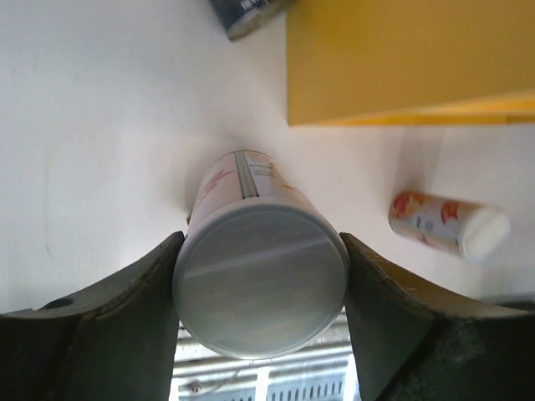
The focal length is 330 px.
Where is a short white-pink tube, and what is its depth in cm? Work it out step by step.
Location: (261, 282)
Endpoints: (183, 323), (313, 206)
Size in pixels = √((313 - 183)² + (323 - 206)²) = 175 px
True size ≈ 6.3 cm
Depth = focal length · true size / size in pixels = 330 · 6.3 / 175 = 11.9 cm
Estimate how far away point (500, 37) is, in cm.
14.0
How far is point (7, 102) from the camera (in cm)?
29.0
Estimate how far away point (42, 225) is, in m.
0.314
